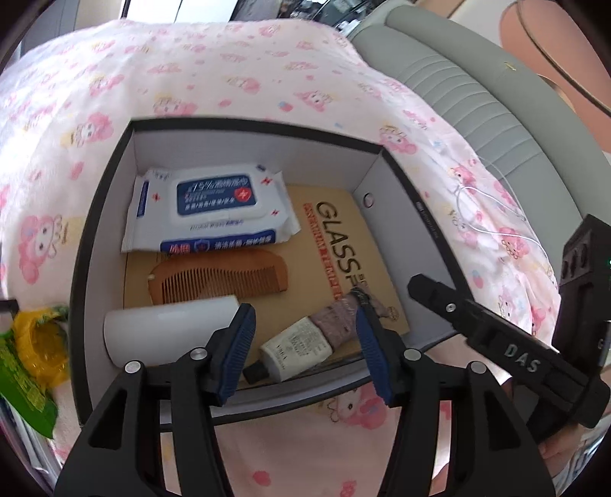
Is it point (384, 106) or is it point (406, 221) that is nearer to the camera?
point (406, 221)

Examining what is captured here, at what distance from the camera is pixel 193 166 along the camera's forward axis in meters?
0.219

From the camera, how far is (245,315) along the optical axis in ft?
0.349

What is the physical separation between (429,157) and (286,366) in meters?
0.483

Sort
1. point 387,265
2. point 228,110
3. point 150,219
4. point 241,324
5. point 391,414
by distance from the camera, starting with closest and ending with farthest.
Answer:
point 241,324 < point 150,219 < point 391,414 < point 387,265 < point 228,110

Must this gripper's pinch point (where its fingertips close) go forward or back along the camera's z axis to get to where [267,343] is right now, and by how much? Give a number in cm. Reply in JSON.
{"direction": "forward", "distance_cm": 3.2}

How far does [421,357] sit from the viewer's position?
0.073 meters

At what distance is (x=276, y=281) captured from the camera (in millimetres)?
205

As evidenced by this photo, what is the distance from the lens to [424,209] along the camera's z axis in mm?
229

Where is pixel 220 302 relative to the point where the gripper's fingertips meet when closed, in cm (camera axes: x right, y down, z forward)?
(-5.6, 0.2, 1.8)

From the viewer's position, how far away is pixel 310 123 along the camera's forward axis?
0.392m

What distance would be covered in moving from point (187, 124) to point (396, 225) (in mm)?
258

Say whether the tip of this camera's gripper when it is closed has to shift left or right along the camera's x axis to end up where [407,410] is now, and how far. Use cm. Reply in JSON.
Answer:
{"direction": "right", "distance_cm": 3.0}

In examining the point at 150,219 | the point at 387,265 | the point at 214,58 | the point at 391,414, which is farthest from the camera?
the point at 214,58

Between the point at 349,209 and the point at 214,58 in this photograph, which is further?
the point at 214,58

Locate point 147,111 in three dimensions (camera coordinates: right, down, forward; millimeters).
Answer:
(-256, -224, 272)

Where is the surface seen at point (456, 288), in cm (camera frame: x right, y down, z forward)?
(15.2, 4.0, 19.5)

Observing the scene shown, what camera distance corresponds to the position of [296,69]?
1.620ft

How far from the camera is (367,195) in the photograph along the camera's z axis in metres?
0.318

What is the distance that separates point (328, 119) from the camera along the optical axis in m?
0.407

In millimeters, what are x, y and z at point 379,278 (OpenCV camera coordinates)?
(87, 35, 258)

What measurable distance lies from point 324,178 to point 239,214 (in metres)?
0.139

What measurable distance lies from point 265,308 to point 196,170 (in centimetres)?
15.8

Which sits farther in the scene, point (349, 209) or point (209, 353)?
point (349, 209)

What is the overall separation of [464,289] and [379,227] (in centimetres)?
14.1

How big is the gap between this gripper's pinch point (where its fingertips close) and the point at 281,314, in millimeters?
72

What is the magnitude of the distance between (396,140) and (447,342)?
0.381 metres
